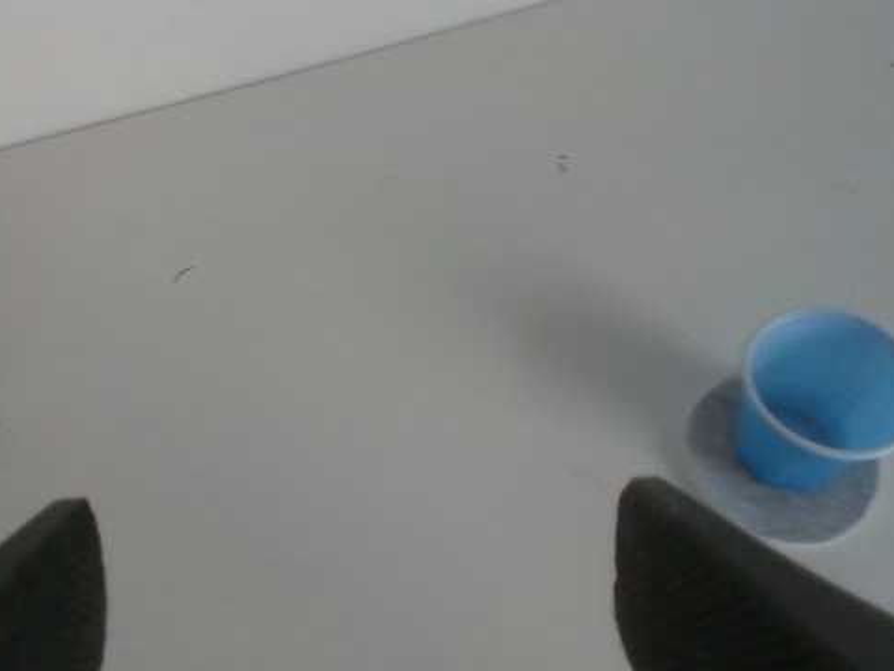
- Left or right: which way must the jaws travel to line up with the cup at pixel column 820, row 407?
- Right
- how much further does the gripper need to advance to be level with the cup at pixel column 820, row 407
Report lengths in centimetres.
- Roughly 26.0 cm
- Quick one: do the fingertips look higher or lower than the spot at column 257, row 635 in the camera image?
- Higher
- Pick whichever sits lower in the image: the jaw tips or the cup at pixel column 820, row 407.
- The jaw tips
